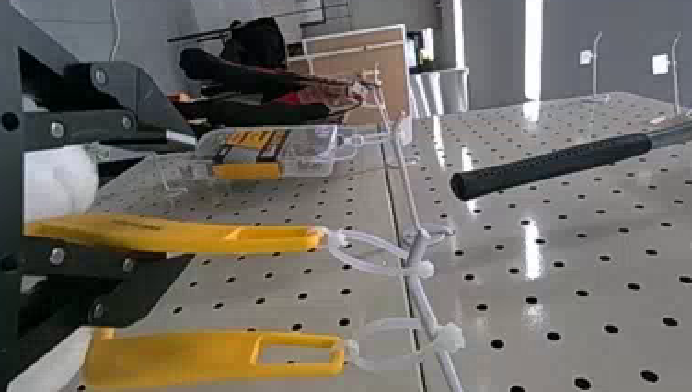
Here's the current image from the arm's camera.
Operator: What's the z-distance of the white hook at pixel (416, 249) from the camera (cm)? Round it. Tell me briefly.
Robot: 12 centimetres, roughly.
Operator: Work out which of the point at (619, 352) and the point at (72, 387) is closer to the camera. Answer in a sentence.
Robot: The point at (619, 352) is closer.
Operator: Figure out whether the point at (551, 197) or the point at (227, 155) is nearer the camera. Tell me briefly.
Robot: The point at (227, 155), it seems.
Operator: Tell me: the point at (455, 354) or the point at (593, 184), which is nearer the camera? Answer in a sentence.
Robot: The point at (455, 354) is closer to the camera.
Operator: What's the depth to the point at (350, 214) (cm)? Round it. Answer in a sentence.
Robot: I'd say 37 centimetres.
